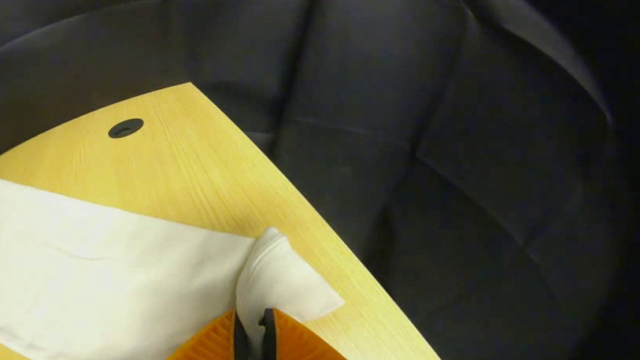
Need the farther of the spot at pixel column 467, row 194 and the spot at pixel column 62, row 116 from the camera.
Answer:
The spot at pixel column 467, row 194
Check: the spot at pixel column 453, row 292 nearer than 30 cm to camera?
Answer:
No
Please determine how far apart the spot at pixel column 316, row 358 and the spot at pixel column 285, row 230 are.
Answer:
13.3 cm
